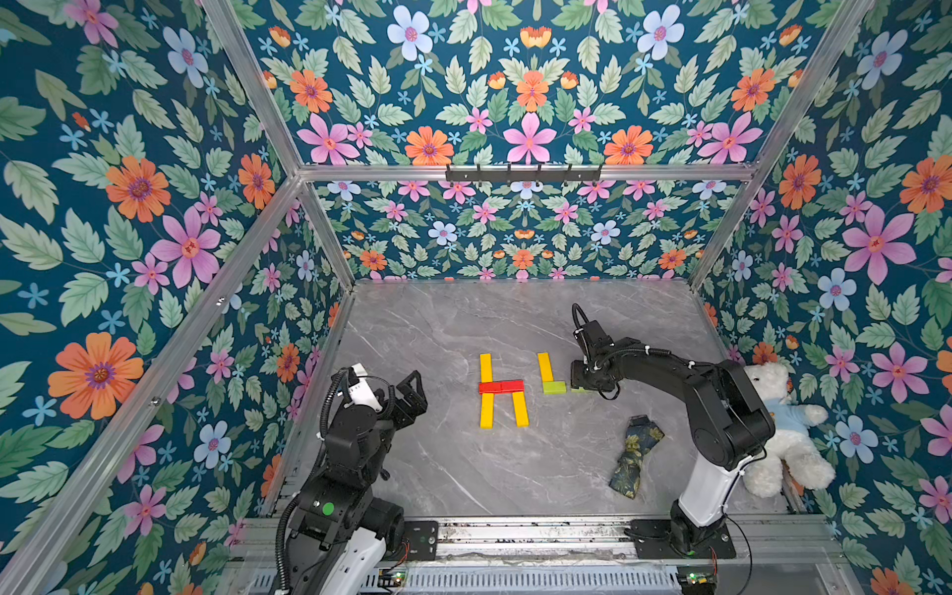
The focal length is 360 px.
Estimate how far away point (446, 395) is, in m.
0.967
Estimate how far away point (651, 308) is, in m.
1.159
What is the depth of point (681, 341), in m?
1.082
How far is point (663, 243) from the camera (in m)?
1.154
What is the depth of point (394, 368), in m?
1.021
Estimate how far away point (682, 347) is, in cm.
106.9
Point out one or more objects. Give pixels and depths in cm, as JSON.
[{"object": "yellow block upright of h", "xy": [485, 360], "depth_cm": 102.3}, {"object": "small red block", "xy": [508, 386], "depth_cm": 97.9}, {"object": "yellow block", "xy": [487, 412], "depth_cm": 92.5}, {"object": "yellow block", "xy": [547, 371], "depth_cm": 100.1}, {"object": "lime green block", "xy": [549, 388], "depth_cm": 97.0}, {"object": "red block flat", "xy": [484, 387], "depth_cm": 97.0}]
